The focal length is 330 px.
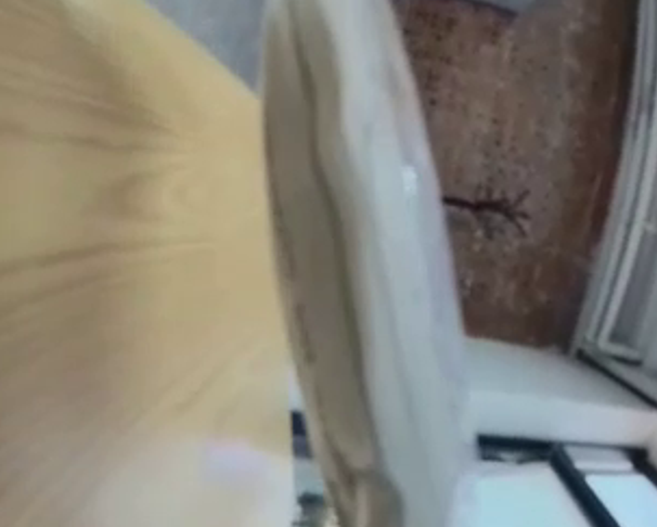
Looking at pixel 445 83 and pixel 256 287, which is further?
pixel 445 83

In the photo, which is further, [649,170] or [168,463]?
[649,170]

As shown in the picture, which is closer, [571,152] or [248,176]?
[248,176]

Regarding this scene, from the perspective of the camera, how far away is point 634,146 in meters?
1.977

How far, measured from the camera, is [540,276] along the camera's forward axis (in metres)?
2.339

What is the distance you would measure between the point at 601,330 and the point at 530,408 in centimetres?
121.0

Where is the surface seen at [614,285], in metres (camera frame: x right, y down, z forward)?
(2.071, 0.007, 1.882)

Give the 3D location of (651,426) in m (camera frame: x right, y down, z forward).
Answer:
(1.902, 0.828, 1.166)

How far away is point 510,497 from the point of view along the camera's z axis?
104.6 centimetres

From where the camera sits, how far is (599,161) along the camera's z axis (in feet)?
7.277

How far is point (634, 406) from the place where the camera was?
126.3cm

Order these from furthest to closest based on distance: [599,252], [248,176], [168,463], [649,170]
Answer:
[599,252], [649,170], [248,176], [168,463]

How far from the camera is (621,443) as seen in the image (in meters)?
1.200

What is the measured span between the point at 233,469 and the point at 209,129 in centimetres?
27.9

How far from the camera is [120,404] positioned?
14.8 centimetres

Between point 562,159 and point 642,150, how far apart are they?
63.2 cm

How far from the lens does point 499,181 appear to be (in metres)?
2.374

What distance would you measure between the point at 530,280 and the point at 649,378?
119.8 centimetres

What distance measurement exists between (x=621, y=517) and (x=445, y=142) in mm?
2669

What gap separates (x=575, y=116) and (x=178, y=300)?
10.261 feet

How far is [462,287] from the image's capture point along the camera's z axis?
2.450m

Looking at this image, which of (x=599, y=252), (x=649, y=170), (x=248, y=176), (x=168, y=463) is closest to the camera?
(x=168, y=463)

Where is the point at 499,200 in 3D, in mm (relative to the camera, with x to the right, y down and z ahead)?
(1266, -548, 2374)
